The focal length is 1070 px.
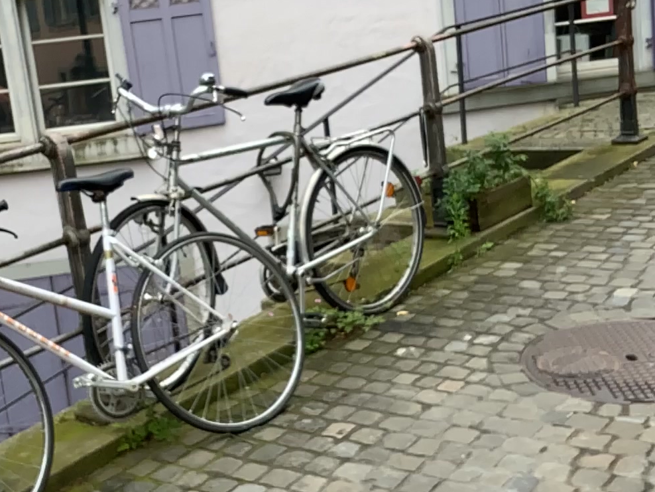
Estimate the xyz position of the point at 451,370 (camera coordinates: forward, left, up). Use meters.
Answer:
(3.71, -0.42, -0.43)

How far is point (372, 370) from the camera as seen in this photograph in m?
3.81

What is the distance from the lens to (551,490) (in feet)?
9.39

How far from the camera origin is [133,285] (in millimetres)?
3350

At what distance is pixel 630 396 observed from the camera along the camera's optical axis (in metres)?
3.35

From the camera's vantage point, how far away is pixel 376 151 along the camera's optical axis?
13.8ft

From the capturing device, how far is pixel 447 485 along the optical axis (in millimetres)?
2953

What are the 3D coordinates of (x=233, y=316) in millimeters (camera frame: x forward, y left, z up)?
(3654, 323, -240)

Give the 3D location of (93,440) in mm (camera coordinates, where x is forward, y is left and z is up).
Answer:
(3409, 752, -626)

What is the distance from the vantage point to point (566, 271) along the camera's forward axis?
4.57 metres

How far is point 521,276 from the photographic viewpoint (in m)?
4.58

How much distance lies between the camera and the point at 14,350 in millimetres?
3072
